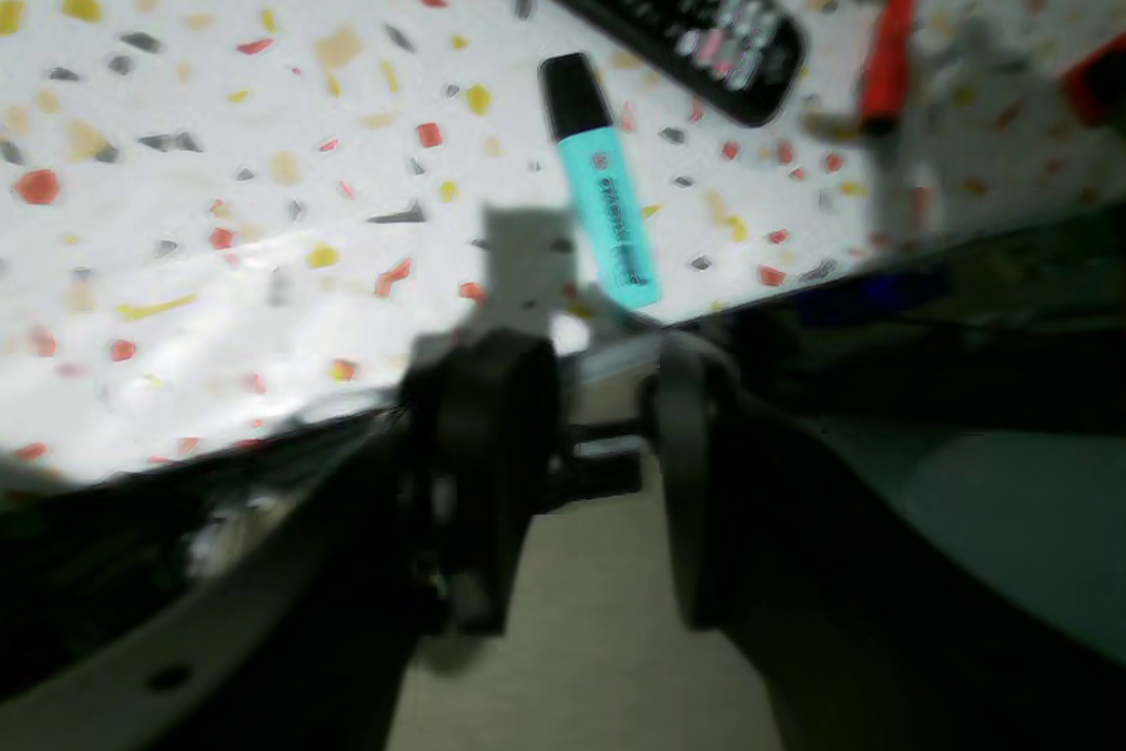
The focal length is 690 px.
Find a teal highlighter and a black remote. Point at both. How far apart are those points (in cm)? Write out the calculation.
Teal highlighter: at (603, 187), depth ≈ 28.7 cm
Black remote: at (679, 10), depth ≈ 28.5 cm
Difference across the image ≈ 7.9 cm
Depth difference = 28.7 − 28.5 = 0.2 cm
Distance = √(difference across the image² + depth difference²) = √(7.9² + 0.2²) = 7.9 cm
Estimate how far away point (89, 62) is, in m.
0.240
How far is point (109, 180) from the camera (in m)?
0.244
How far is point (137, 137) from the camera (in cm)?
24.6
